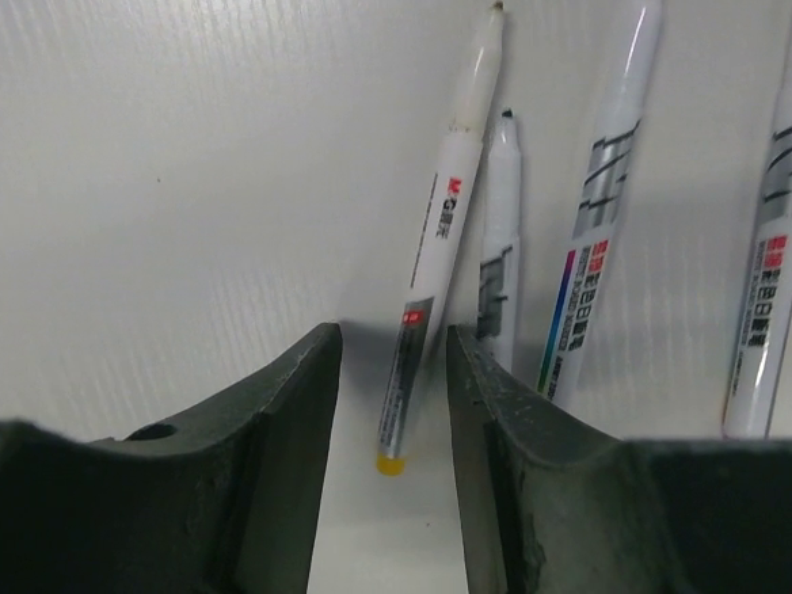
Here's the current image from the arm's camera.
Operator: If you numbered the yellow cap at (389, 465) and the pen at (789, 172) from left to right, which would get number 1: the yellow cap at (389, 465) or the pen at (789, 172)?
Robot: The yellow cap
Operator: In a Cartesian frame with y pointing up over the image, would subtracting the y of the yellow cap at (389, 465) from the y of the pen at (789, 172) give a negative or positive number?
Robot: Positive
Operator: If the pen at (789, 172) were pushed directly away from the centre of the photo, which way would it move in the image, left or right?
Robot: Right
